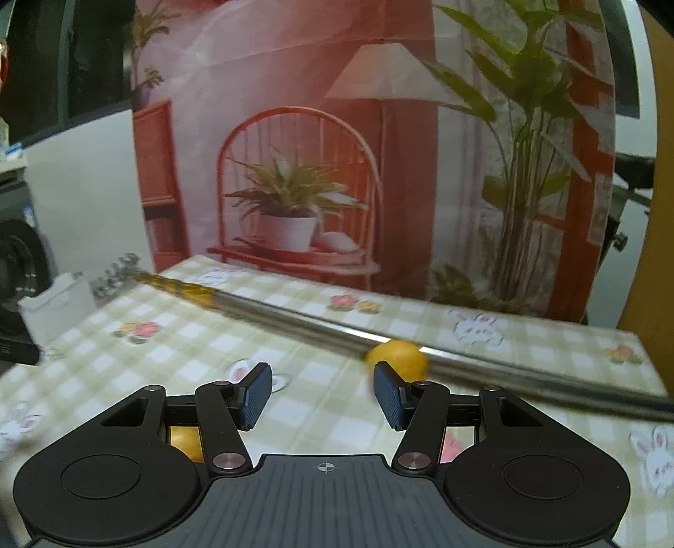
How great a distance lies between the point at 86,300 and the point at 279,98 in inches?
43.18

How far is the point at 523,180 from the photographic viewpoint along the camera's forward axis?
49.2 centimetres

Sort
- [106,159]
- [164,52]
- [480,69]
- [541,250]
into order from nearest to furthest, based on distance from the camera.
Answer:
[480,69]
[541,250]
[164,52]
[106,159]

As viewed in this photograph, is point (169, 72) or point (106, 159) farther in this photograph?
point (106, 159)

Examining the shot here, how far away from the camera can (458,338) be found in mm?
389

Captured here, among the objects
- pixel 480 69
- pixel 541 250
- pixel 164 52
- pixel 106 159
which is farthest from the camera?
pixel 106 159

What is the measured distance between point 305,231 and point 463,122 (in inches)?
16.66

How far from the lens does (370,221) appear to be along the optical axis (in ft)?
2.161

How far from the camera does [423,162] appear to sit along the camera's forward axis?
0.557m

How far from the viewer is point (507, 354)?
34.9 cm

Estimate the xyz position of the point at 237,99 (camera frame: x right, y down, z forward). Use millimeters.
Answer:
(-204, -458, 616)

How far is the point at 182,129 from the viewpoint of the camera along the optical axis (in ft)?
2.287

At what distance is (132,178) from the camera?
1.149 metres

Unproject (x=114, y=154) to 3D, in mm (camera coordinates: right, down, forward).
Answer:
(-937, -629, 1076)

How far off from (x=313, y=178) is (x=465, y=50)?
0.427m

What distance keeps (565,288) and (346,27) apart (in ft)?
2.336

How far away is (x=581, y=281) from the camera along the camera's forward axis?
51.3cm

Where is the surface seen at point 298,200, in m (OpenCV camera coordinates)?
(-0.059, -0.215, 0.689)

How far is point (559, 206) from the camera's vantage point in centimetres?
47.9

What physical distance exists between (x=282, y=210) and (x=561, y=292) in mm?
664

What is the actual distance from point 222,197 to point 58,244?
111.2cm

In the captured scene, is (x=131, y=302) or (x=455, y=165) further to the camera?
(x=455, y=165)
